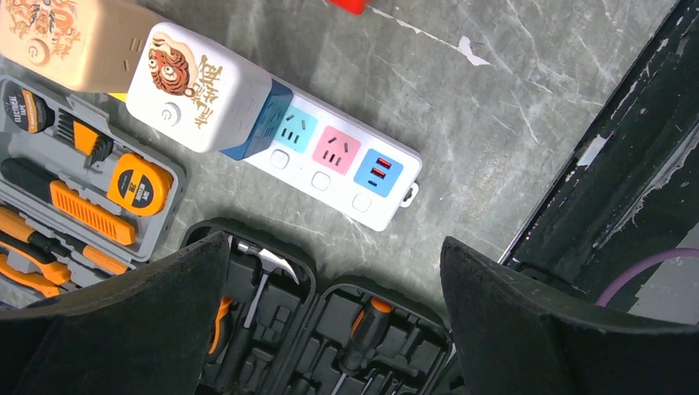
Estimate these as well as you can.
To set a cup down as far from the tool case at (35, 141) as possible, which side of the image should it go on, left or right?
[a] left
[b] right
-> b
Which direction, right or left, would a camera pan that heads away from the tool case at (35, 141)?
[a] right
[b] left
-> a
